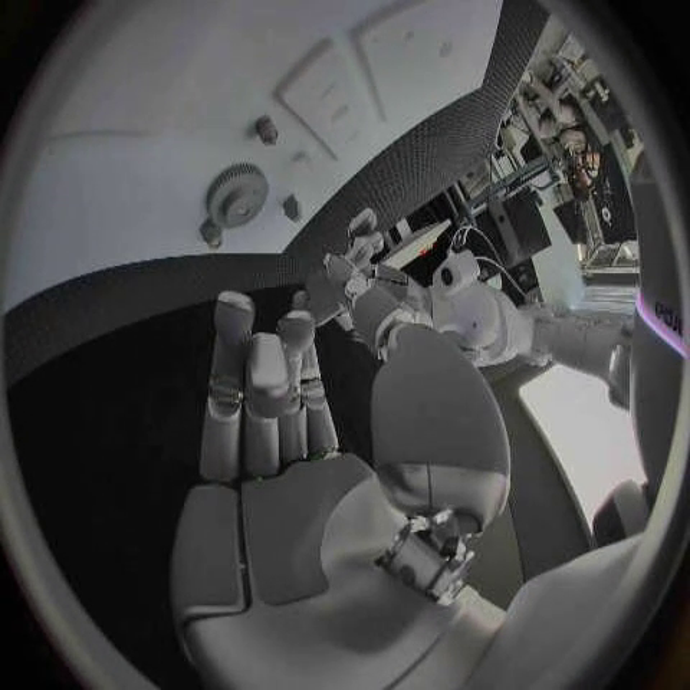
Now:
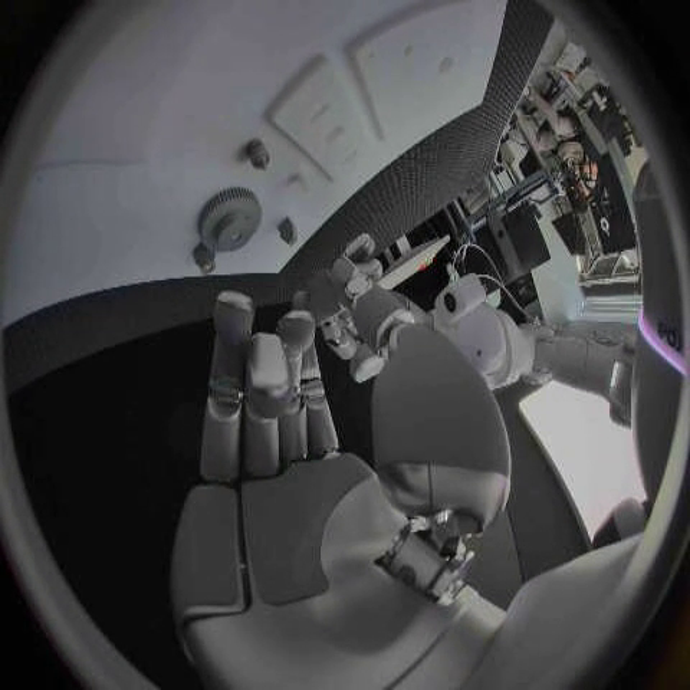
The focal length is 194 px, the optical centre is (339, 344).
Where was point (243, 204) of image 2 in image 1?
[251, 180]
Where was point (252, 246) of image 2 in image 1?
[257, 224]
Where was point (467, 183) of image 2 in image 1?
[468, 167]
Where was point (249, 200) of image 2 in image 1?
[257, 176]
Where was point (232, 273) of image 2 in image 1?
[237, 252]
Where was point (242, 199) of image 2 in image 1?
[250, 174]
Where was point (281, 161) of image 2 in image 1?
[288, 138]
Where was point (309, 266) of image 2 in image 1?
[312, 246]
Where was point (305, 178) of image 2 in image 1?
[311, 156]
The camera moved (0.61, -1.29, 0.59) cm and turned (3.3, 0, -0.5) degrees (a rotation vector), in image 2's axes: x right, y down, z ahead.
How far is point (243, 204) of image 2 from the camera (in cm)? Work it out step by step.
In image 1: (251, 180)
Lens distortion: too large to triangulate
Estimated depth ≈ 14.0 cm
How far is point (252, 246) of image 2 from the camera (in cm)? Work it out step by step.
In image 1: (257, 224)
Lens distortion: too large to triangulate
Estimated depth ≈ 21.9 cm
